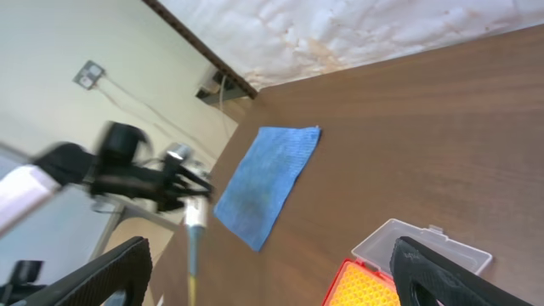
The gripper's remaining advance to be level with the lid at pixel column 372, row 251 is 187 mm.
Compared with the jaws, the lid at pixel column 372, row 251 is off to the right.
